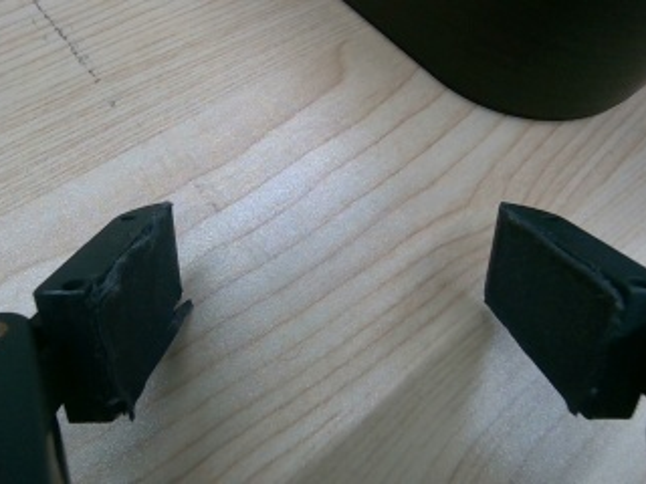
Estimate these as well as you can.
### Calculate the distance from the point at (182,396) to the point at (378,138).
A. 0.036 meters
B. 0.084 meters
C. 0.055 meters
B. 0.084 meters

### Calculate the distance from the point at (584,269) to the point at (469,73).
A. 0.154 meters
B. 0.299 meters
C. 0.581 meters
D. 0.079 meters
D. 0.079 meters

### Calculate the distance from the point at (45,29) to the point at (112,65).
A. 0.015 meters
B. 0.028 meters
B. 0.028 meters

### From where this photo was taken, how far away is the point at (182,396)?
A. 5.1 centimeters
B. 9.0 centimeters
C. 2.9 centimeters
B. 9.0 centimeters

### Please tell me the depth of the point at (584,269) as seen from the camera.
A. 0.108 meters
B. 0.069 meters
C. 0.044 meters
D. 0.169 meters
B. 0.069 meters

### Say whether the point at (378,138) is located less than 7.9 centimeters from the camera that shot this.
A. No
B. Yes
A. No

